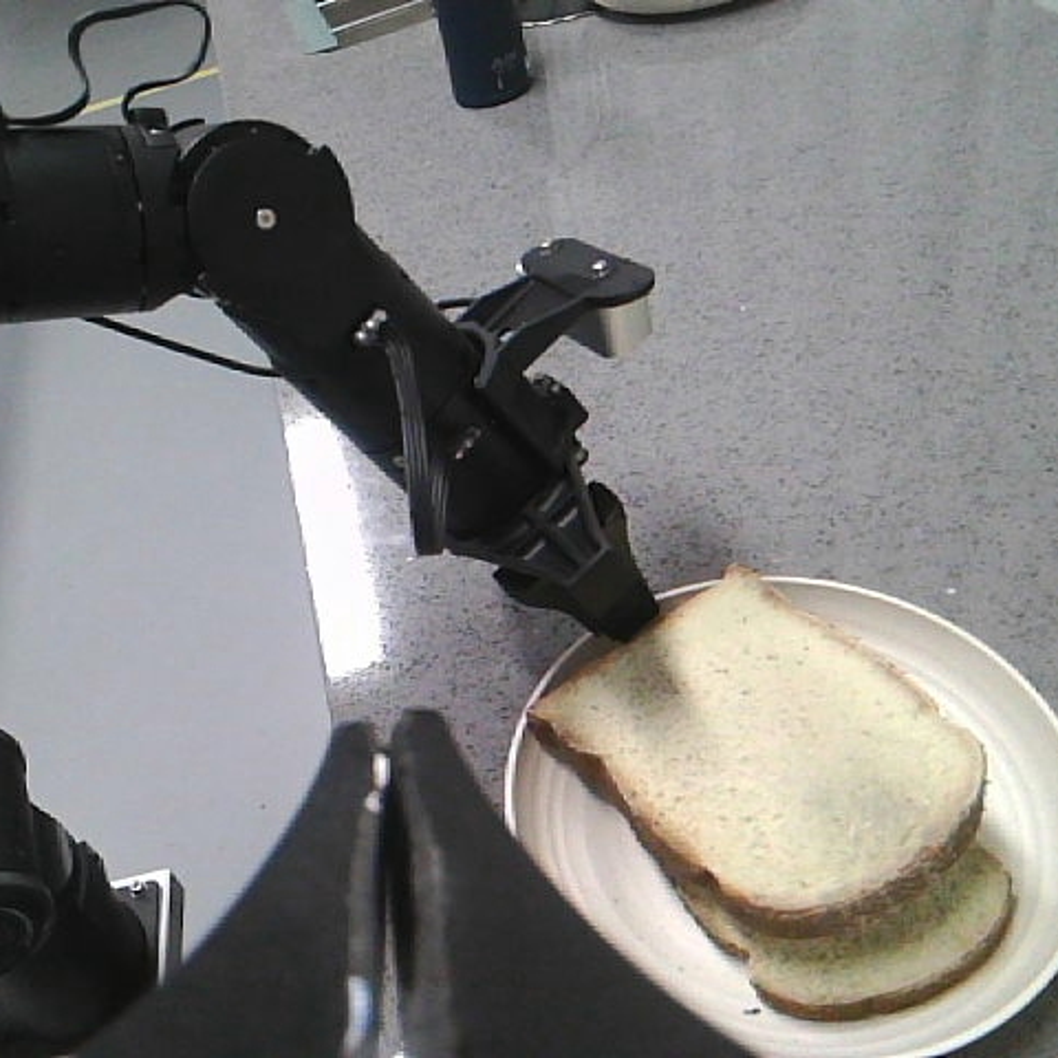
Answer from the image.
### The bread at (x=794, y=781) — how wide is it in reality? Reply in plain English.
It measures about 133 millimetres.

